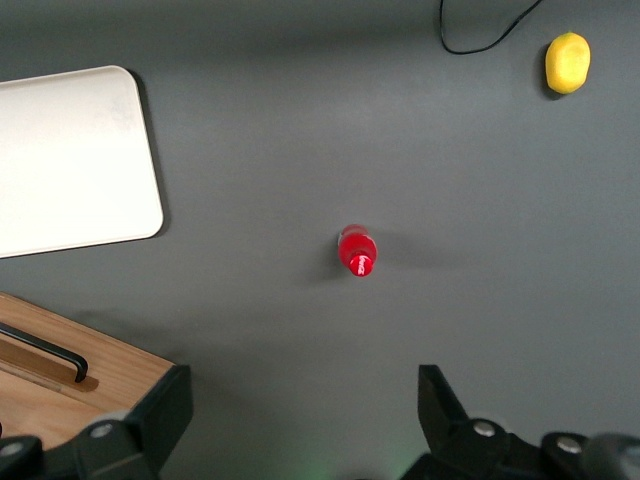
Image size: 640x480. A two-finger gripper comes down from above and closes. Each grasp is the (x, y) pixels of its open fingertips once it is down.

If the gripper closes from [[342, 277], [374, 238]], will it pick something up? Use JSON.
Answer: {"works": true}

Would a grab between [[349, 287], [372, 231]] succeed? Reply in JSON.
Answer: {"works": true}

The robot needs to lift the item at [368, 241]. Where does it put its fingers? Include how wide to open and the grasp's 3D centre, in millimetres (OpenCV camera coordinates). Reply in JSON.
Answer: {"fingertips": [[338, 265], [380, 248]], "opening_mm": 57, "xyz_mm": [43, 20, 482]}

